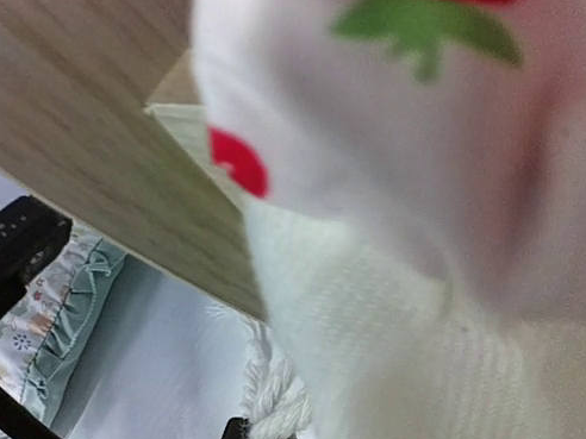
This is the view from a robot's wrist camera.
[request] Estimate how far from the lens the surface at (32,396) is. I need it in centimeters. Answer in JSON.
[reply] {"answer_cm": 17.5}
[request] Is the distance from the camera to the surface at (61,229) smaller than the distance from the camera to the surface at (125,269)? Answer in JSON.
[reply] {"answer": true}
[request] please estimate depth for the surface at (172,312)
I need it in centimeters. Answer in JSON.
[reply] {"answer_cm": 20.5}
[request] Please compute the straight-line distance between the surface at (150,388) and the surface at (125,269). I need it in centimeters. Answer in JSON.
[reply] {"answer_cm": 8.2}
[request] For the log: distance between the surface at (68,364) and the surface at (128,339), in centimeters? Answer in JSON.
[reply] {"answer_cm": 3.9}
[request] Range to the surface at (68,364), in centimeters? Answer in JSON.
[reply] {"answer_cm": 19.6}
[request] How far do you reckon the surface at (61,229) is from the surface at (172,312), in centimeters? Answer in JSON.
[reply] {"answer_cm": 7.7}
